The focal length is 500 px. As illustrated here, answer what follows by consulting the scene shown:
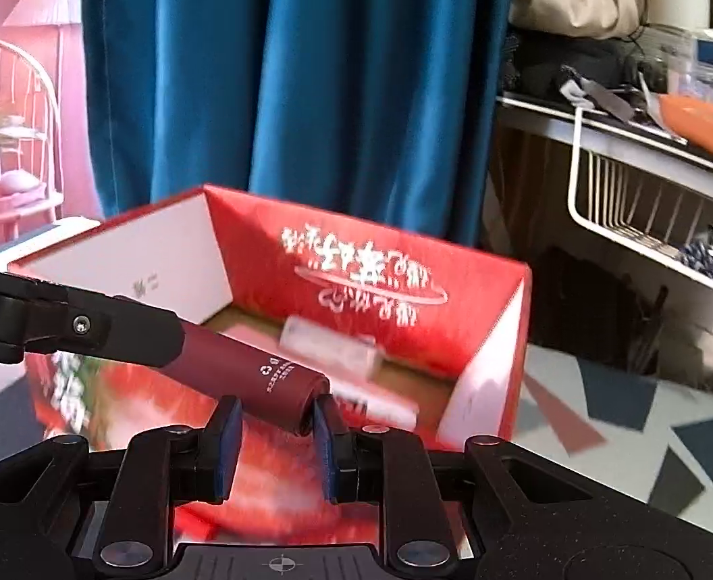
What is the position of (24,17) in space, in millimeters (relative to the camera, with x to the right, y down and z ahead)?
(-592, -515, 682)

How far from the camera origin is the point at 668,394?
0.465 meters

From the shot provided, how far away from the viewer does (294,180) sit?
0.544m

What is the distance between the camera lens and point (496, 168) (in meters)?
0.773

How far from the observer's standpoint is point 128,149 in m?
0.592

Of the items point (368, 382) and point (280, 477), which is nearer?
point (280, 477)

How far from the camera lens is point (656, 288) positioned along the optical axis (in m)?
0.849

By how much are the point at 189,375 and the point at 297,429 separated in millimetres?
36

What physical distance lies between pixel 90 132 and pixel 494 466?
0.637 metres

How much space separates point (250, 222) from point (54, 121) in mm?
669

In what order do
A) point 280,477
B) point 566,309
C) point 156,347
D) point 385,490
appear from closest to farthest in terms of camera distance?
point 385,490 < point 156,347 < point 280,477 < point 566,309

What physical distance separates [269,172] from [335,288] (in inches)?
7.34

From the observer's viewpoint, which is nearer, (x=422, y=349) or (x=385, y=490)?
(x=385, y=490)

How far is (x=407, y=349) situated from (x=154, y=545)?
375 mm

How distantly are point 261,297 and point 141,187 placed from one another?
299mm

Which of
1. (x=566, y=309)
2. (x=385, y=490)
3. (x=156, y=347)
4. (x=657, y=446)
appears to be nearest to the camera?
(x=385, y=490)

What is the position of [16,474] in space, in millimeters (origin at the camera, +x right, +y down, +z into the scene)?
(-55, 31, 65)

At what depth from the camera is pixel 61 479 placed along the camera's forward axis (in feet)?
0.217

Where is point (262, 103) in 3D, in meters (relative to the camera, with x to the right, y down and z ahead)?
(-0.095, -0.198, 0.503)

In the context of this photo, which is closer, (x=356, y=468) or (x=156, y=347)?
(x=356, y=468)

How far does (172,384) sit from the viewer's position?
0.228 m

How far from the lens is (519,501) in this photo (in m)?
0.068

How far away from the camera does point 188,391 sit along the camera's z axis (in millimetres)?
225
